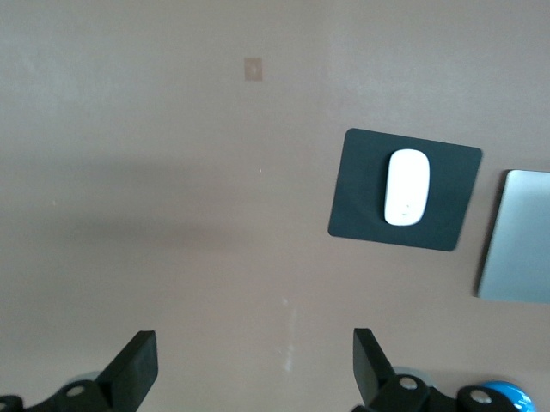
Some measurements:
Can you estimate how wide the white mouse @ (407,186) actually is (cm)? Use a full sentence. -> The width of the white mouse @ (407,186) is 6.1 cm.
how long is the thing, the white mouse @ (407,186)
[cm] Use a full sentence. -> Tip to tip, the white mouse @ (407,186) measures about 11.1 cm.
